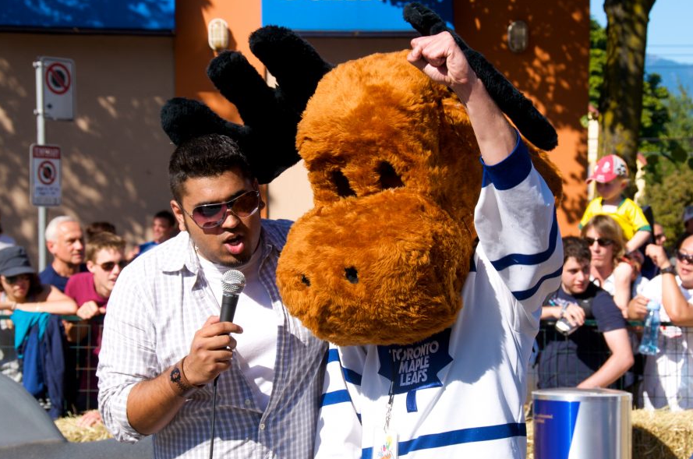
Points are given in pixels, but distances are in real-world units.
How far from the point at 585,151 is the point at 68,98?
21.2ft

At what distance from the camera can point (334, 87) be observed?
251cm

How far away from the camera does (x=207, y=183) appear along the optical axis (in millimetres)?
2920

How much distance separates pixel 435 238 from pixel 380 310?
9.3 inches

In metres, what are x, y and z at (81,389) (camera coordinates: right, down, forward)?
(-1.79, 1.08, 5.98)

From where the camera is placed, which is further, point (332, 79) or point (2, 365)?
point (2, 365)

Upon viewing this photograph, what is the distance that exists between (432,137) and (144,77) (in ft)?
31.4

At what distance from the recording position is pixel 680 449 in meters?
5.09

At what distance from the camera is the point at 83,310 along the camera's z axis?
6.10 metres

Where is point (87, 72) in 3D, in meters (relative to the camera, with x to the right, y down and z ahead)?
(-3.31, -2.00, 11.32)

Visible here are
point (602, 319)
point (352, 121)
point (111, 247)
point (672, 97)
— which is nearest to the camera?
point (352, 121)

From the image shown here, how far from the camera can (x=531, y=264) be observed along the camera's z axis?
232 cm

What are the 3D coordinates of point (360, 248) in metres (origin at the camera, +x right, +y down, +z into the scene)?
(0.04, 0.05, 2.28)

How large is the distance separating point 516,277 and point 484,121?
44cm

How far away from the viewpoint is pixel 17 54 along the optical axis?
441 inches

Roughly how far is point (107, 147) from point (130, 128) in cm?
39

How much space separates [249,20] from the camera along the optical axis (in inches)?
442

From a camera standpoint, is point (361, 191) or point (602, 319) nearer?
point (361, 191)

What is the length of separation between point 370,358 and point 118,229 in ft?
30.1

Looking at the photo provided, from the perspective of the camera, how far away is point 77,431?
521 cm

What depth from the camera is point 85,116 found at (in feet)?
37.1

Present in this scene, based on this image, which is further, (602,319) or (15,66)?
(15,66)

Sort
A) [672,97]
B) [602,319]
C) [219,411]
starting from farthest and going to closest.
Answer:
1. [672,97]
2. [602,319]
3. [219,411]
